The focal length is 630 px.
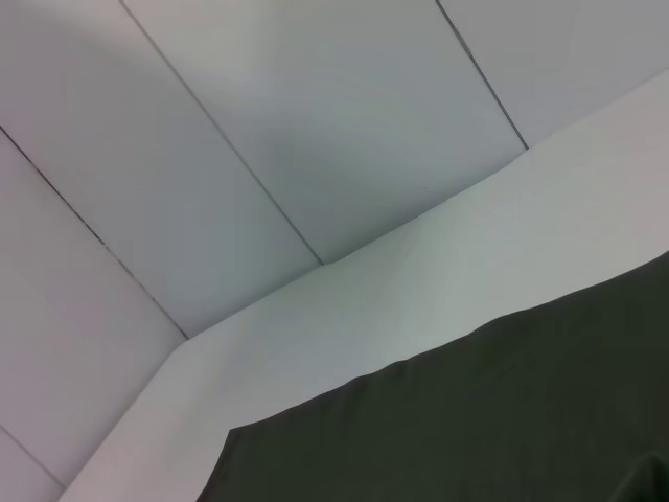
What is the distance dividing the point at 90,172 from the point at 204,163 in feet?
0.74

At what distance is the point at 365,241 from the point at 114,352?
0.52 m

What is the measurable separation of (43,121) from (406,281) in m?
0.72

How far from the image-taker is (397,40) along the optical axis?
0.88 meters

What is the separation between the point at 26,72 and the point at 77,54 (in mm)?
112

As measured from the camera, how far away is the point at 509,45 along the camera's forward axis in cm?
84.7

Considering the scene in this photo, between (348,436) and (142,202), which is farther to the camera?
(142,202)

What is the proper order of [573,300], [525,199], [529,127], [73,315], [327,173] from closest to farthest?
[573,300] → [525,199] → [529,127] → [327,173] → [73,315]

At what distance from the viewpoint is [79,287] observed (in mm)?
1158

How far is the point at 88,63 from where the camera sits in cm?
102.4

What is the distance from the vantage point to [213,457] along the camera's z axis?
29.06 inches

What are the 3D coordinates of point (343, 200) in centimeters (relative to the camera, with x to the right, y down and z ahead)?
(0.5, -8.7, 102.5)

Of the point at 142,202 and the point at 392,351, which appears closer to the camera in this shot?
the point at 392,351

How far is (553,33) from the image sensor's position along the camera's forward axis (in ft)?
2.72

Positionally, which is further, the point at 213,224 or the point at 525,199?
the point at 213,224

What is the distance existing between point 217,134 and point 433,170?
35.3 centimetres

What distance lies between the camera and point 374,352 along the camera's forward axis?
0.69 metres

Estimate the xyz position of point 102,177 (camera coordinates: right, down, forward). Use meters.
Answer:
(-0.421, -0.136, 1.132)

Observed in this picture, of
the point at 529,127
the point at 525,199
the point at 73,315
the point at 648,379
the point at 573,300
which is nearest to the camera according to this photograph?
the point at 648,379

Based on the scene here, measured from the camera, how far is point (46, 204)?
1152 mm

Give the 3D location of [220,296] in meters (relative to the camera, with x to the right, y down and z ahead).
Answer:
(-0.228, 0.081, 1.205)

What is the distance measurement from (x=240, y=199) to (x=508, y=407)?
70.6cm

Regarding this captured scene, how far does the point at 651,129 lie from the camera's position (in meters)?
0.72
